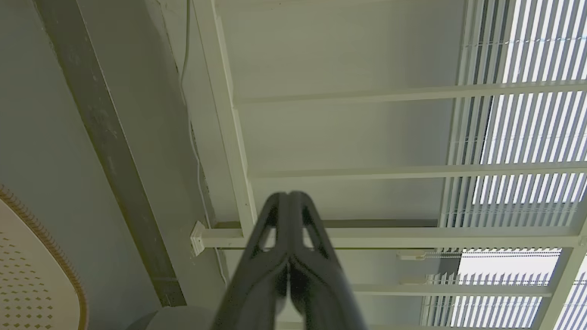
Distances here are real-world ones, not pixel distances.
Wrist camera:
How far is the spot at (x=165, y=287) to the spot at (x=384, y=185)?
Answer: 69.7 cm
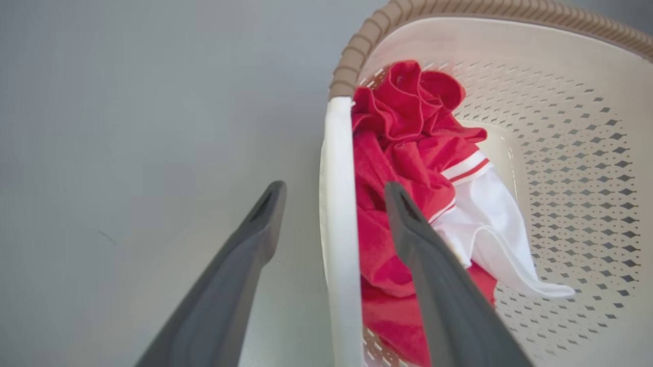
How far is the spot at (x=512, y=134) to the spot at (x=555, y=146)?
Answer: 3.9 cm
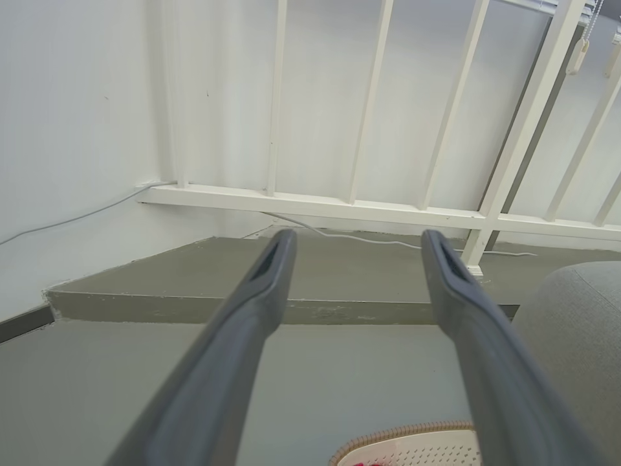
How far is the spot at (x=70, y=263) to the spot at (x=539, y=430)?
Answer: 82.3 cm
